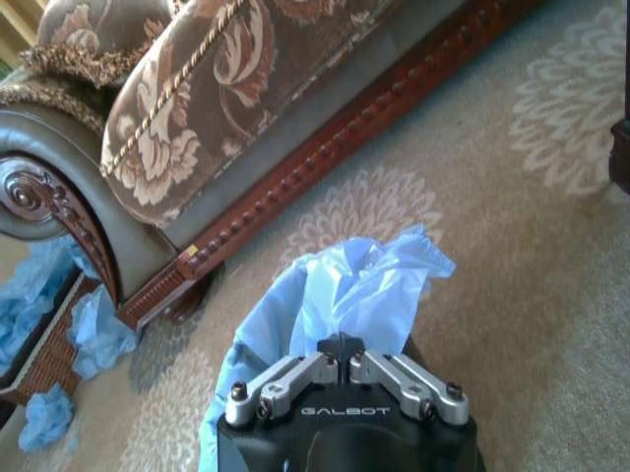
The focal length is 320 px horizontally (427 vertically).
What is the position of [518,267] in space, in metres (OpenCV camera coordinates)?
(0.313, 0.031, 0.501)

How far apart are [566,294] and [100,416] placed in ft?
4.041

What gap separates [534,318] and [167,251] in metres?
0.828

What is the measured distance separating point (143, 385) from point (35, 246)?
3.168 ft

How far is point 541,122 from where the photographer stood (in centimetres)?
61.0

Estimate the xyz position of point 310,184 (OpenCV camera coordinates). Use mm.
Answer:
(-19, -108, 809)

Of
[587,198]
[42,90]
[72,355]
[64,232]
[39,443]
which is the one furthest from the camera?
[72,355]

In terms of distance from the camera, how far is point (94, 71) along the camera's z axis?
0.707m

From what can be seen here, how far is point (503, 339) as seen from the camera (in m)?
0.462

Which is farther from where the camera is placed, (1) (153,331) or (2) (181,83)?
(1) (153,331)

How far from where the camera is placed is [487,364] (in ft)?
1.502

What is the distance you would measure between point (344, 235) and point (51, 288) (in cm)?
119.7

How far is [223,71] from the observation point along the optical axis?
1.959 feet

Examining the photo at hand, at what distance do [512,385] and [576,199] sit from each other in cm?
25.5

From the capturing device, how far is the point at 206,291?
1.035m

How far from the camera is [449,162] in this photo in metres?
0.696

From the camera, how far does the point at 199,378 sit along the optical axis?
82.6 centimetres

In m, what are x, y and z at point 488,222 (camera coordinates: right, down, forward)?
(0.304, -0.025, 0.570)

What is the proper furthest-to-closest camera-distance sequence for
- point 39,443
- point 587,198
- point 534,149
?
1. point 39,443
2. point 534,149
3. point 587,198

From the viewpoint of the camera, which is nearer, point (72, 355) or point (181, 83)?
point (181, 83)

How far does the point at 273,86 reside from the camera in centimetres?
61.0

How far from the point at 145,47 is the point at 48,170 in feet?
0.987

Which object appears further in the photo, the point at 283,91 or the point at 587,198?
the point at 283,91
